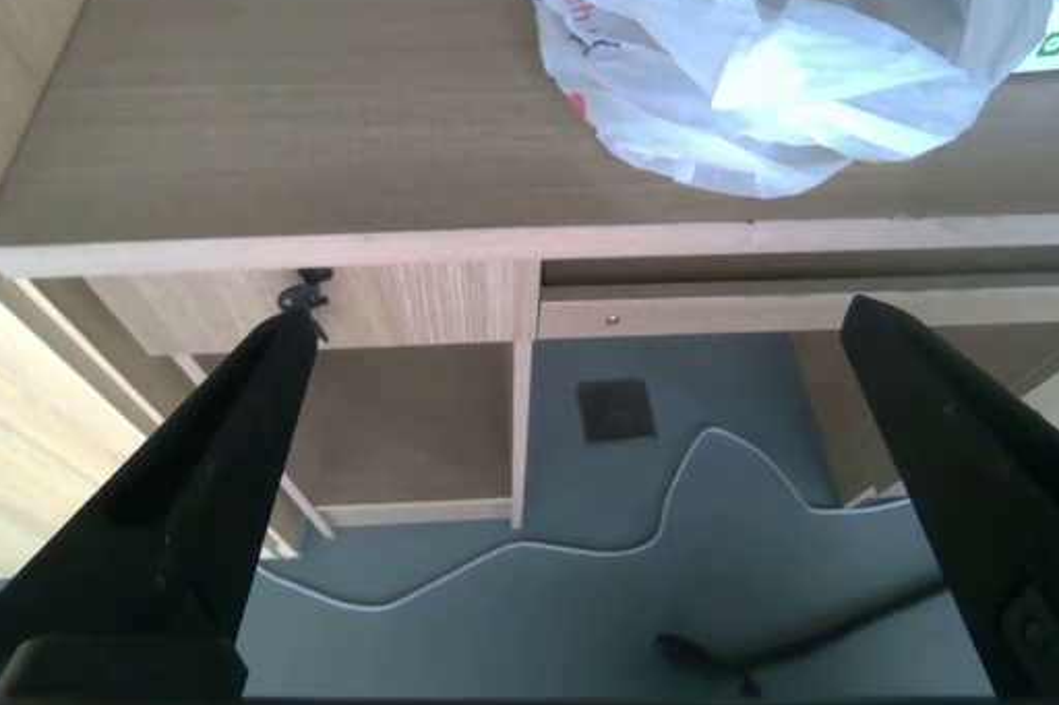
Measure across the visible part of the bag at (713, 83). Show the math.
Physical size: about 23.3 cm
Edges: (557, 83), (997, 83)
Size in the image = 997 - 557 = 440 px
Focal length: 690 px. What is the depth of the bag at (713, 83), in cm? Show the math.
Distance = focal length * physical size / size in the image = 690 * 23.3 / 440 = 36.5 cm
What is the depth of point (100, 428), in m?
0.552
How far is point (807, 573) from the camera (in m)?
0.979
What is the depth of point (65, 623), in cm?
7.0
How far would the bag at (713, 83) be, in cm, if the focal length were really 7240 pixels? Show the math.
Distance = focal length * physical size / size in the image = 7240 * 23.3 / 440 = 383.4 cm
